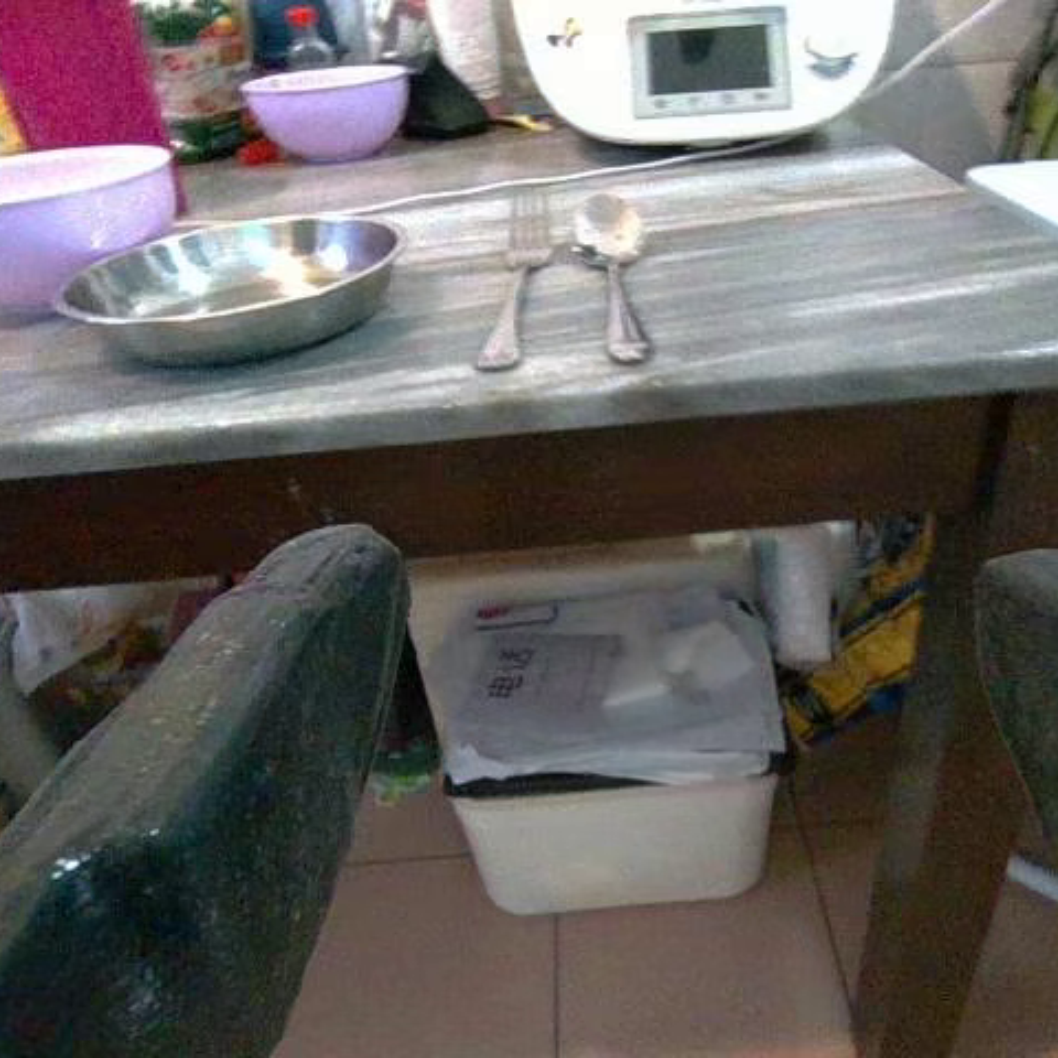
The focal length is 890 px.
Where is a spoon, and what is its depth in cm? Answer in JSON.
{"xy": [616, 267], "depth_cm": 46.5}
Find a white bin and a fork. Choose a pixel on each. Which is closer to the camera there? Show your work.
White bin: pixel (607, 827), depth ≈ 88.2 cm
Fork: pixel (503, 340), depth ≈ 40.1 cm
Comparison: 40.1 < 88.2
Closer: fork
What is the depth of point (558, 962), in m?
0.904
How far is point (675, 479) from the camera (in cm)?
38.8
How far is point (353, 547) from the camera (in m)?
0.092
